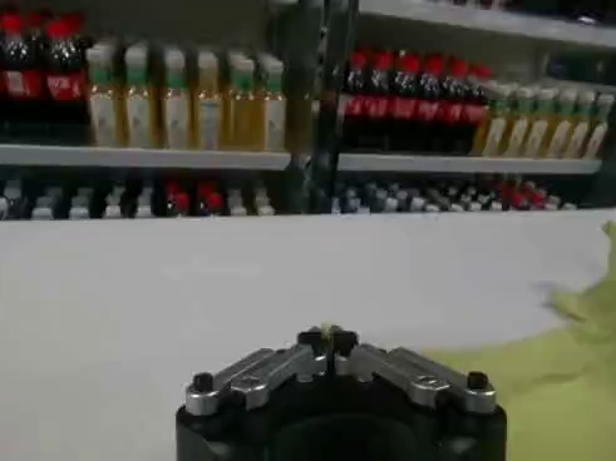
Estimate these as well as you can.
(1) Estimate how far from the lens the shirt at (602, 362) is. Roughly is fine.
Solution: 13 inches
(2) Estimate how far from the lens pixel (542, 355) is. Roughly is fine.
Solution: 12 inches
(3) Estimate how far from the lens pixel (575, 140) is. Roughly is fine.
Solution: 49 inches
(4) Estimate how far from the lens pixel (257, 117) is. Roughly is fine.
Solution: 38 inches
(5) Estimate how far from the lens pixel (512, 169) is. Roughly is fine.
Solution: 47 inches
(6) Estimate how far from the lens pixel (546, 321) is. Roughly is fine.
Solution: 14 inches
